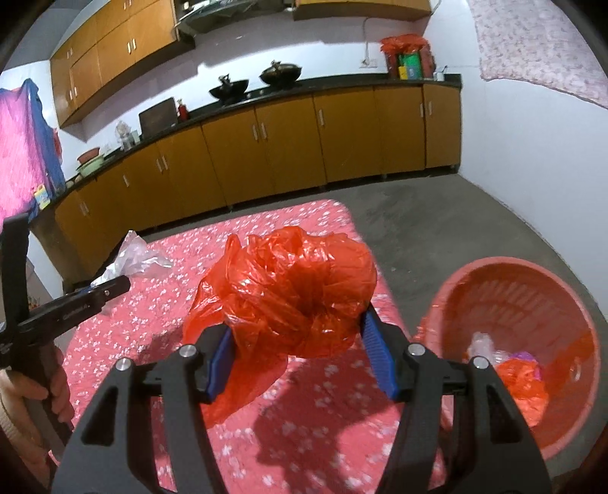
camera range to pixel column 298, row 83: 60.6in
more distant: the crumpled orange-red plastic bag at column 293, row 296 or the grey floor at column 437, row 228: the grey floor
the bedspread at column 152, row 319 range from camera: 10.8in
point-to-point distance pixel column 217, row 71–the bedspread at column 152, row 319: 81.4in
